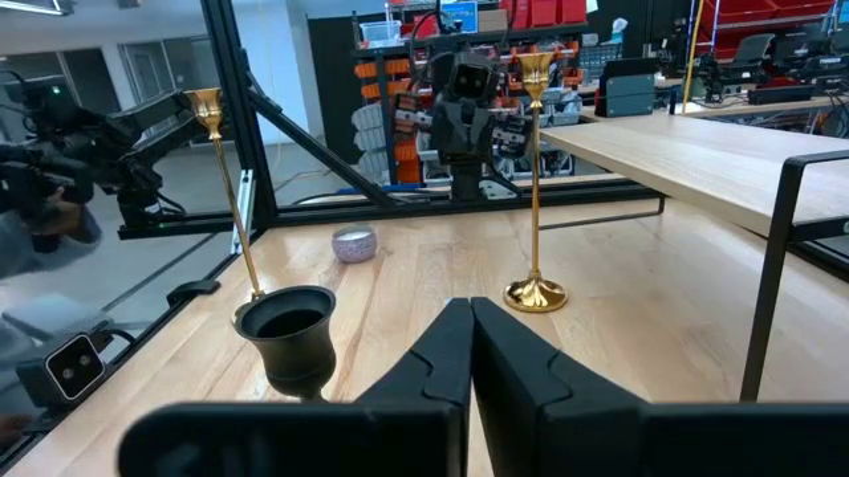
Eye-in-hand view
How should the TCP move, along its own three axes, to reach the black cup (cm)? Number only. Positive means left and up and forward.
(+5.9, -2.1, +3.1)
Tell me how far the end effector's fingertips are from the gold holder @ x=535, y=296. (Unit: cm) Number only.
35.3
